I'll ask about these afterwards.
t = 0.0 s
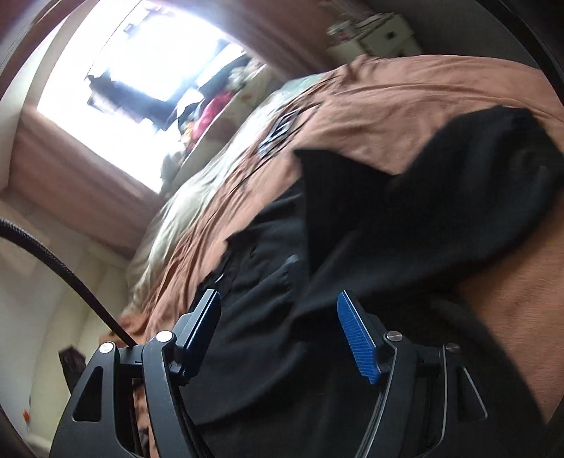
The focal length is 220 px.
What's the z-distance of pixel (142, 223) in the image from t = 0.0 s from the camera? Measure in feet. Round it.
~5 ft
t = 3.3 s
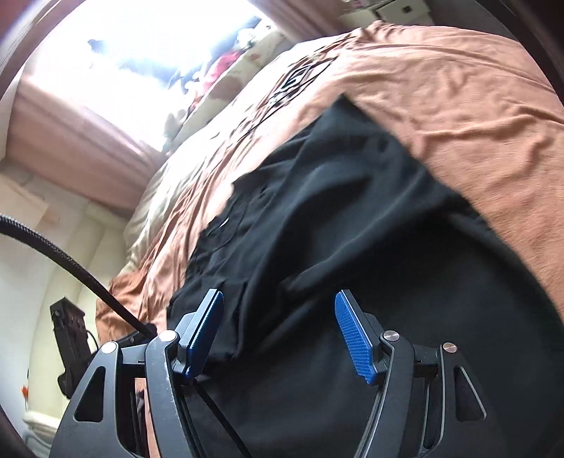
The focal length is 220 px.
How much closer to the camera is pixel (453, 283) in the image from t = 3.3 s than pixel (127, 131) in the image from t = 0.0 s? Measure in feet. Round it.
4 ft
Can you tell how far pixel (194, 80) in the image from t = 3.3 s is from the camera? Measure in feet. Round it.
~4 ft
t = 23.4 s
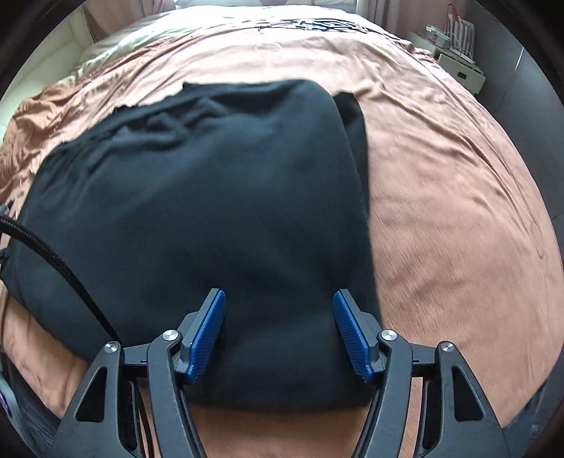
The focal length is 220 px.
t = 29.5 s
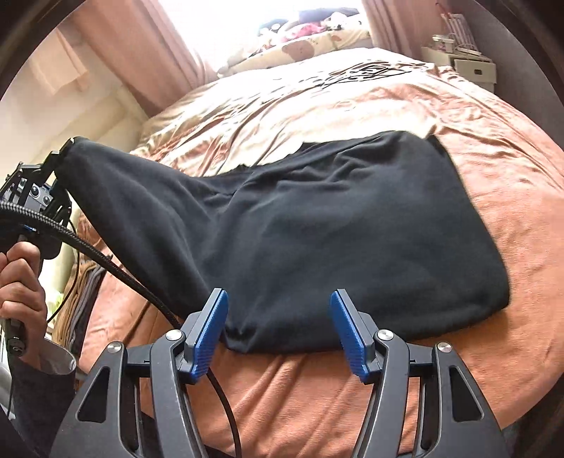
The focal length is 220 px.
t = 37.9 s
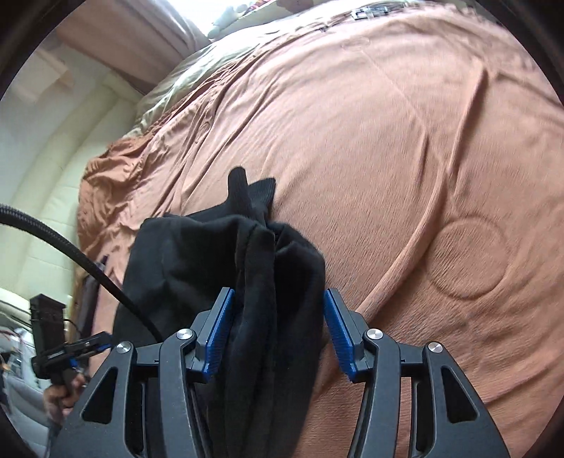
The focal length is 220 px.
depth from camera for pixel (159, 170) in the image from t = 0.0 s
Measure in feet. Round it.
~5 ft
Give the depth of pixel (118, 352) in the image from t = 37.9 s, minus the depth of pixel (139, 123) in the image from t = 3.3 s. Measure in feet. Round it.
-4 ft
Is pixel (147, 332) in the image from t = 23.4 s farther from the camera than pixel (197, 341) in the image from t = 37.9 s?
Yes
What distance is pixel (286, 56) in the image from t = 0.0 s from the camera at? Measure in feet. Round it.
~4 ft
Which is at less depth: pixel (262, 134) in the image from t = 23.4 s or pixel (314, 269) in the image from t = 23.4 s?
Pixel (314, 269) in the image from t = 23.4 s
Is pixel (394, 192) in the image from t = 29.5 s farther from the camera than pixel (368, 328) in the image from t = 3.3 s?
Yes
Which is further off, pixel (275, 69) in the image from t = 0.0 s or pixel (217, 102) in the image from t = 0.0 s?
Pixel (217, 102) in the image from t = 0.0 s
